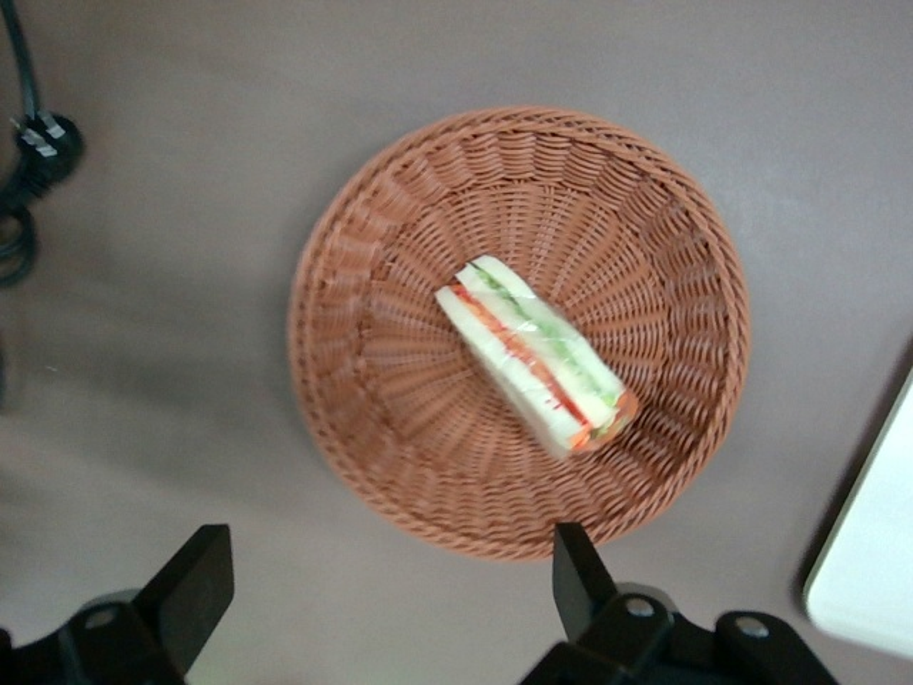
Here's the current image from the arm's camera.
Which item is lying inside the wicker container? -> A sandwich is lying in the wicker basket.
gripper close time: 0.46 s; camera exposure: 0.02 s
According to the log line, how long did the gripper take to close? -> The gripper took 0.46 s to close.
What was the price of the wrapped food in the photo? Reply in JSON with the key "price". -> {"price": "can't tell from the photo"}
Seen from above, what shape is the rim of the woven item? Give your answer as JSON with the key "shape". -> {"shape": "round"}
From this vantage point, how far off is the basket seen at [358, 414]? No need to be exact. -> 39 centimeters
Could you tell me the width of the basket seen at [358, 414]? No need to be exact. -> 29 centimeters
